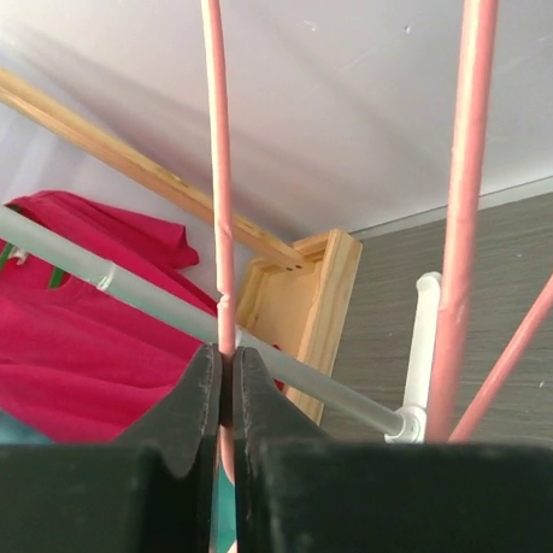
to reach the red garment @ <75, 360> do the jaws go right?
no

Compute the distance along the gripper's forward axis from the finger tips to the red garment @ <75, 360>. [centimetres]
roughly 20.8 cm

